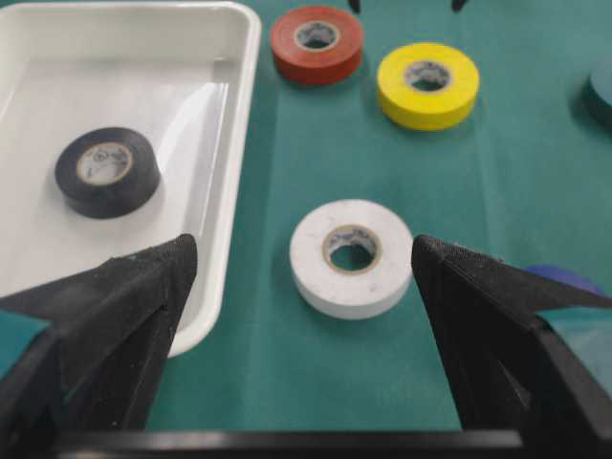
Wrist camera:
The surface at (549,371) appears at a camera distance of 9.2 cm.
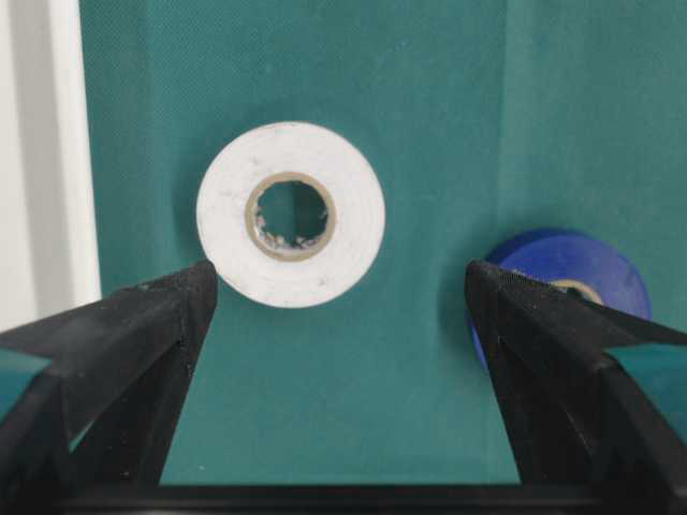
The surface at (656,223) appears at a camera distance of 29.9 cm.
